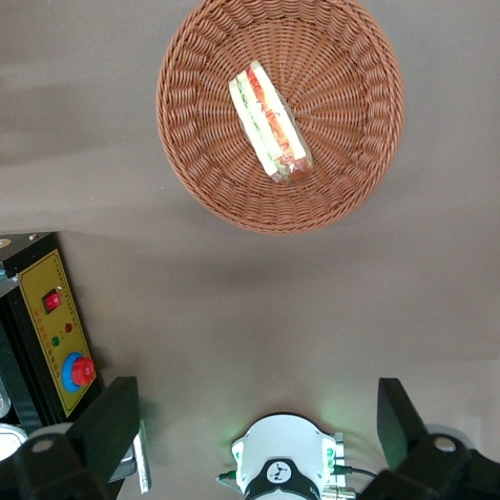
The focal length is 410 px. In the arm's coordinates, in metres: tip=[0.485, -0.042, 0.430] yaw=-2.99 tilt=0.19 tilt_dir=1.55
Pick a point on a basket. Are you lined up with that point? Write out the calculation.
Basket: pixel (325, 53)
Spot straight below the gripper: (290, 186)
Error right in the picture ≈ 0.044 m
Error up in the picture ≈ 0.164 m
Picture right, in the arm's axes = (cos(yaw), sin(yaw)) = (cos(-2.99), sin(-2.99)) = (-0.989, -0.151)
Picture up, in the arm's axes = (-sin(yaw), cos(yaw)) = (0.151, -0.989)
Move = error right · picture right + error up · picture up = 0.044 · (-0.989, -0.151) + 0.164 · (0.151, -0.989) = (-0.019, -0.169) m
Goal = tip + move = (0.485, -0.042) + (-0.019, -0.169) = (0.466, -0.211) m
Length of the move = √((-0.019)² + (-0.169)²) = 0.170 m
Lined up (within 0.02 m)? 0.170 ≥ 0.02, so no
